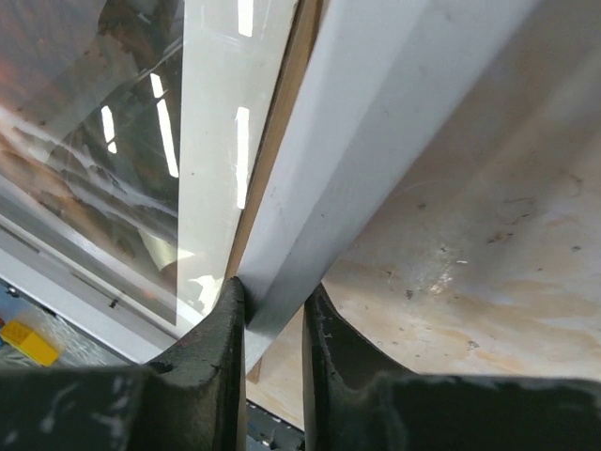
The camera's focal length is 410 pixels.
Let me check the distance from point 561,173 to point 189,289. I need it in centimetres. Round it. They're about 17 centimetres apart.
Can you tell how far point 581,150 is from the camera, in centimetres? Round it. Maybe 8 centimetres.
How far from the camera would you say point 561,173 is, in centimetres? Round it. About 8 centimetres.
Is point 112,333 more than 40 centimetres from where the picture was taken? no
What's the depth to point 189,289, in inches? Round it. The camera is 8 inches from point 189,289.
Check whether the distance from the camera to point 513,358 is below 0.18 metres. yes
